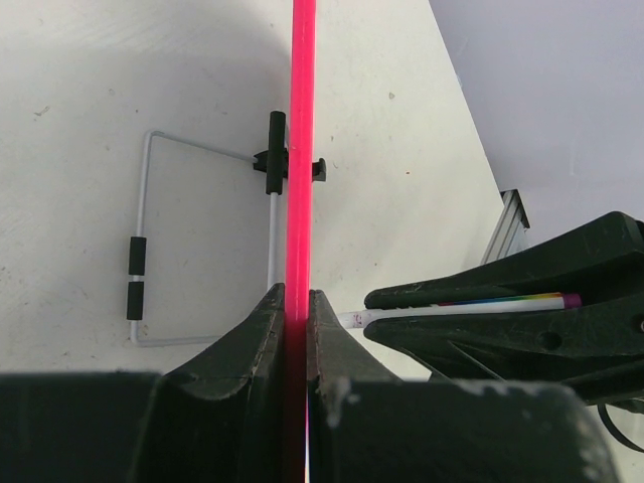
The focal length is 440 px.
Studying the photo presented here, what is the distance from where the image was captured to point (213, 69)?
1.162 ft

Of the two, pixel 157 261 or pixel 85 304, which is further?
pixel 157 261

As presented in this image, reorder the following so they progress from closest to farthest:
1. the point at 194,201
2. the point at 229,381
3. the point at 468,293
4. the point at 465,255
the point at 229,381
the point at 468,293
the point at 194,201
the point at 465,255

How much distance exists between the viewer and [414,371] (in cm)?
54.6

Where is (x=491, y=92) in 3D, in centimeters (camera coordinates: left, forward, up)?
(-27.8, 71.9, 24.5)

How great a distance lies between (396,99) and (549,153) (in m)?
0.346

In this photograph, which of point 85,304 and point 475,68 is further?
point 475,68

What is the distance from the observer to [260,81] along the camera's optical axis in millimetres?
389

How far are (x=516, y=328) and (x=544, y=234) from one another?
75.0cm

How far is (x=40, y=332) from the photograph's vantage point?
258 mm

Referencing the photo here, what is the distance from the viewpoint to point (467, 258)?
0.683m

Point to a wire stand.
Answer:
[192,242]

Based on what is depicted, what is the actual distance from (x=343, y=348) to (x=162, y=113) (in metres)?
0.286

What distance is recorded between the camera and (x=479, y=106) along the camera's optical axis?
746mm

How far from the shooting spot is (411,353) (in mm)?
225

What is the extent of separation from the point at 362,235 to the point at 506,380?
11.51 inches

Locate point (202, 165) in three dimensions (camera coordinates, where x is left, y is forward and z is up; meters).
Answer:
(0.094, 0.344, 0.060)

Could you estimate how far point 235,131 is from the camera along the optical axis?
1.211 ft
